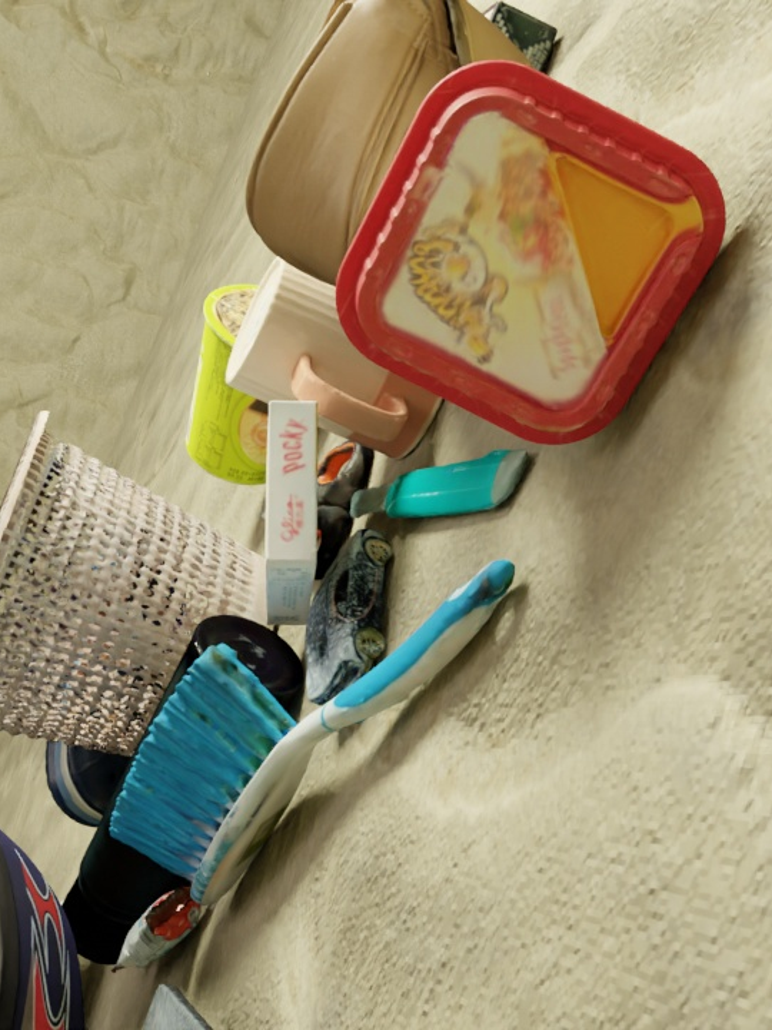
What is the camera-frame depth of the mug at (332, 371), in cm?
71.3
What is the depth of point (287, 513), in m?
0.695
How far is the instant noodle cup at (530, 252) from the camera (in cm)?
50.6
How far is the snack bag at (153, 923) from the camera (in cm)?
77.4
